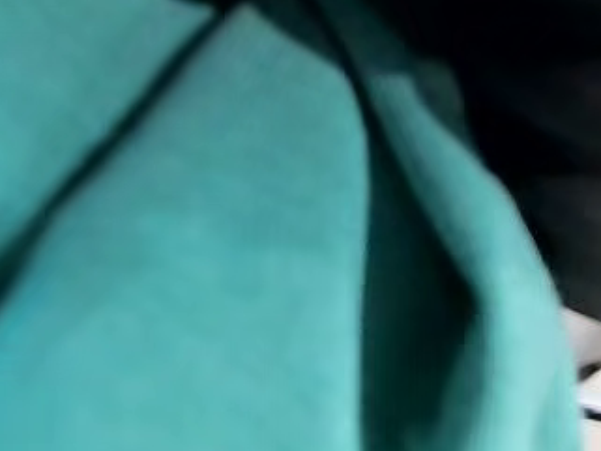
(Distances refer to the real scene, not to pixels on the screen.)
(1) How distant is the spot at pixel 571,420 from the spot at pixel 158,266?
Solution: 6.3 centimetres
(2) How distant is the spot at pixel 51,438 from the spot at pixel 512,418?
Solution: 5.2 centimetres
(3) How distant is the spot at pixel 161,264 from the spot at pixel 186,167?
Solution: 1.2 centimetres
